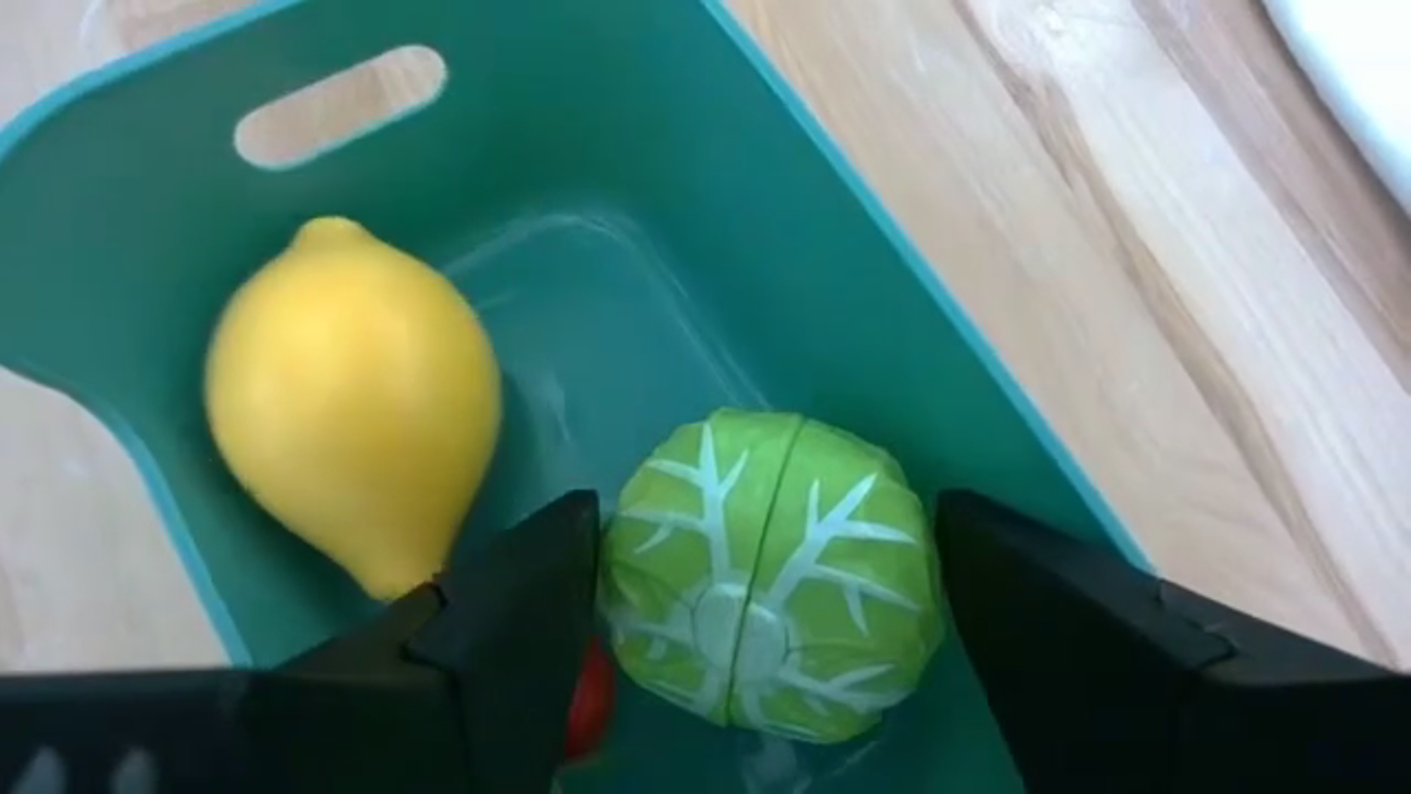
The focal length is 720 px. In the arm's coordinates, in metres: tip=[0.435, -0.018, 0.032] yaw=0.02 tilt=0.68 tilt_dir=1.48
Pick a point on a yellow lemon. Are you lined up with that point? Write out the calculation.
Yellow lemon: pixel (353, 409)
Going straight down, the gripper lands at: (777, 529)
Offset right in the image ≈ -0.061 m
Offset up in the image ≈ 0.014 m
Image right, in the arm's axes = (cos(yaw), sin(yaw)) = (cos(0.02), sin(0.02)) = (1.000, 0.020)
Image up, in the arm's axes = (-sin(yaw), cos(yaw)) = (-0.020, 1.000)
Move = offset right × image right + offset up × image up = -0.061 × (1.000, 0.020) + 0.014 × (-0.020, 1.000) = (-0.061, 0.013) m
Goal = tip + move = (0.435, -0.018) + (-0.061, 0.013) = (0.374, -0.005) m
Distance to move = √((-0.061)² + 0.013²) = 0.062 m
Lined up (within 0.02 m)? 0.062 ≥ 0.02, so no
